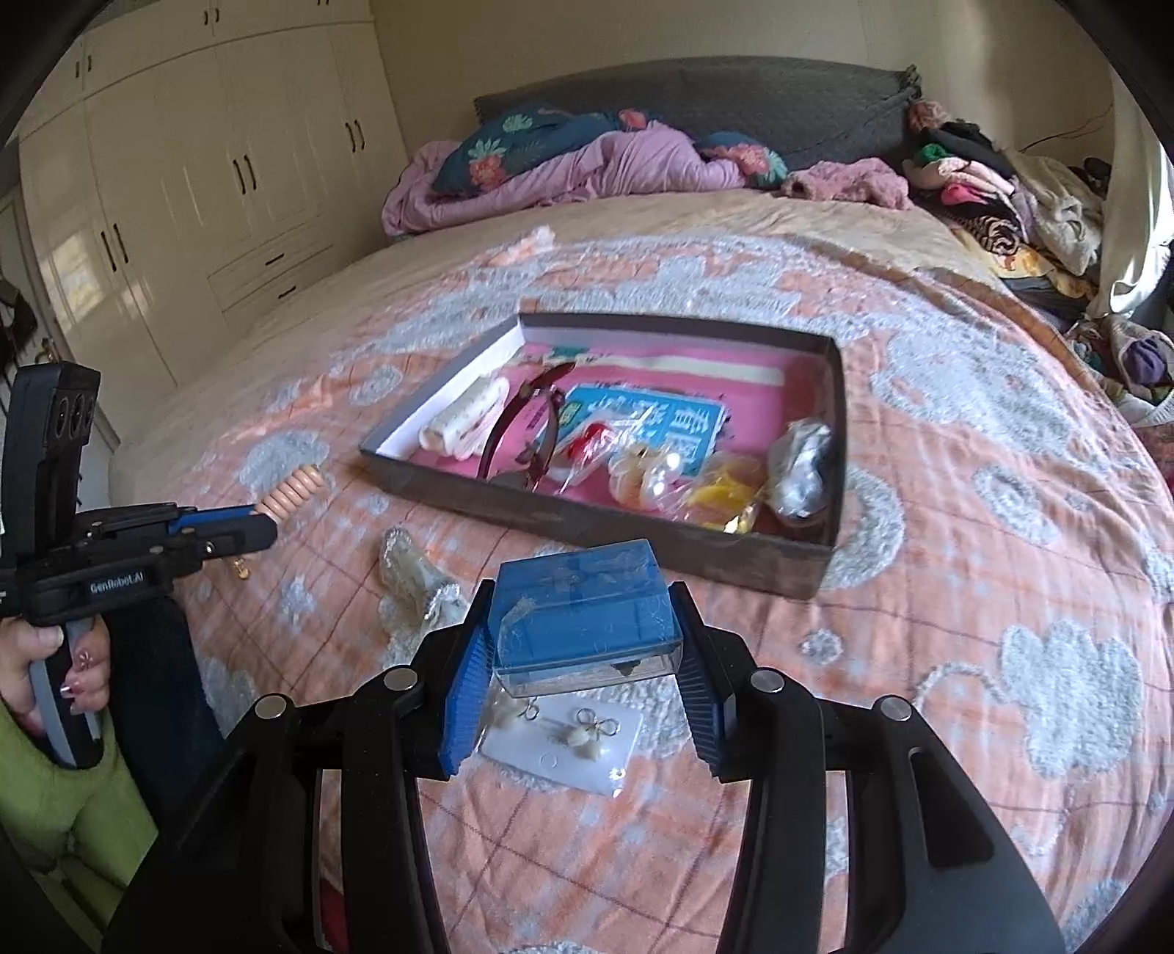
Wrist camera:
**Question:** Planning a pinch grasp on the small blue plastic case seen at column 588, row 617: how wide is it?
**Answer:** around 43 mm

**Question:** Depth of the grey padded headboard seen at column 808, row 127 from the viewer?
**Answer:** around 1240 mm

